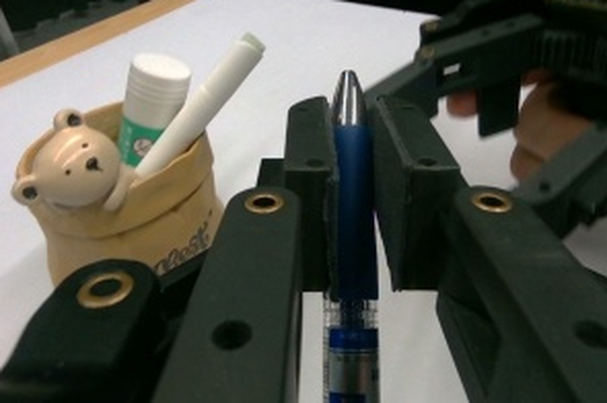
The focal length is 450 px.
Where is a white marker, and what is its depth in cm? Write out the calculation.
Position in the image: (206, 103)
Edges: (145, 178), (257, 39)
Span in the image = √((257 − 145)² + (178 − 39)²) = 179 px
Actual span ≈ 7.1 cm
Distance from the camera = focal length × actual span ÷ span in the image = 450 × 7.1 ÷ 179 = 17.8 cm
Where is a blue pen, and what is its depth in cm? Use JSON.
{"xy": [352, 188], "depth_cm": 9.6}
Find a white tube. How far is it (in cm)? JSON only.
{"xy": [155, 91], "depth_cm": 18.8}
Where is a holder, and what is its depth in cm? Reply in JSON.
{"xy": [140, 218], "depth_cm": 17.8}
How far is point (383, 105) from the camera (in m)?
0.102
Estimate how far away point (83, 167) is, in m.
0.149
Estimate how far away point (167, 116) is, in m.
0.195
